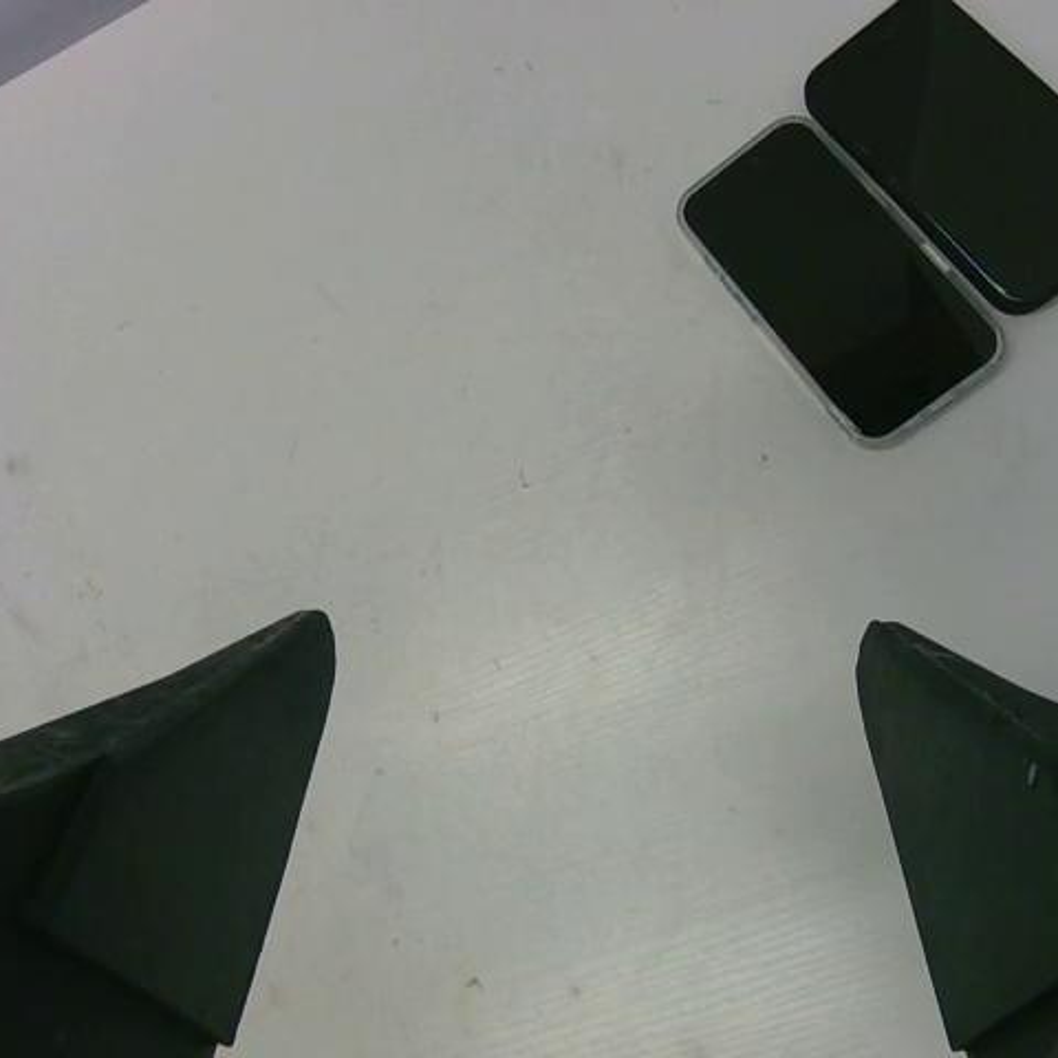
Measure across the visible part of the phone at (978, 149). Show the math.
True span ≈ 7.9 cm
Edges: (908, 217), (1046, 84)
Span in pixels = √((1046 − 908)² + (217 − 84)²) = 192 px
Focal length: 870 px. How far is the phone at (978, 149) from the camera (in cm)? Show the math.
Depth = focal length × true span ÷ span in pixels = 870 × 7.9 ÷ 192 = 35.8 cm
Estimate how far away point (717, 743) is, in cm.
36.4
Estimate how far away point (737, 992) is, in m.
0.35
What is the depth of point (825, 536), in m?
0.37
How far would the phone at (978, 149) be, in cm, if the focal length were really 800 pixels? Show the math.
Depth = focal length × true span ÷ span in pixels = 800 × 7.9 ÷ 192 = 32.9 cm
